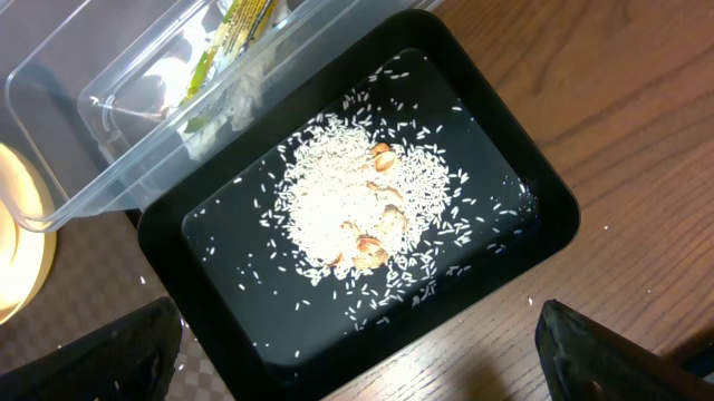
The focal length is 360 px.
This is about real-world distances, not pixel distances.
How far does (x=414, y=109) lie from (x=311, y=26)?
0.345ft

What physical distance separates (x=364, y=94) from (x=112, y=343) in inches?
9.55

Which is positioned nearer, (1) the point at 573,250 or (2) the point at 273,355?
(1) the point at 573,250

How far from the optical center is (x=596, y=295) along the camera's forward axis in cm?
25.6

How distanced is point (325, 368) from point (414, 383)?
0.07 metres

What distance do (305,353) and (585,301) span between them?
214 millimetres

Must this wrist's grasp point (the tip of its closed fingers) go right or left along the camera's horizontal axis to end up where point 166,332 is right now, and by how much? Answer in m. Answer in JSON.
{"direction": "left", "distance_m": 0.046}

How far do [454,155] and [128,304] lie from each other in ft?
1.00

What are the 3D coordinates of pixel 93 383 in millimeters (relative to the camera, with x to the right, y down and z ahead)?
(-48, 34, 66)

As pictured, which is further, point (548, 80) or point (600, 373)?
point (548, 80)

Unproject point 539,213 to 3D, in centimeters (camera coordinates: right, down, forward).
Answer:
(13.4, 1.0, 26.0)

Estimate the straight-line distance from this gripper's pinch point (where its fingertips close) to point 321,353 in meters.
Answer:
0.21

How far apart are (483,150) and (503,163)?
1.7 centimetres

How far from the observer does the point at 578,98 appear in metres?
0.26

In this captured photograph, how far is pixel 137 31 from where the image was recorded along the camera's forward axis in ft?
1.00

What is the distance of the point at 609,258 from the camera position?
0.25 metres

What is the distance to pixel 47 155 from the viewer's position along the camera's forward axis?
0.26m

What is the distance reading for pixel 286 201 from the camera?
291 millimetres

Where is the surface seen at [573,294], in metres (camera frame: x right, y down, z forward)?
(0.158, 0.069, 0.258)

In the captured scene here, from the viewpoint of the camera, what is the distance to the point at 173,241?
0.984 ft

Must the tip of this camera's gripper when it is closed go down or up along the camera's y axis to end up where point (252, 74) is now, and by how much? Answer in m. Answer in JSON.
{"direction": "up", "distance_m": 0.107}

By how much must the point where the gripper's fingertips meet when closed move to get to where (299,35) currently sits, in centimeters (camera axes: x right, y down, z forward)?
(-3.0, -12.6, 10.6)

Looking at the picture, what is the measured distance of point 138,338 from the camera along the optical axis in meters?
0.08

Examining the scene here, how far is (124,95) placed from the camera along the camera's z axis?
1.032 ft
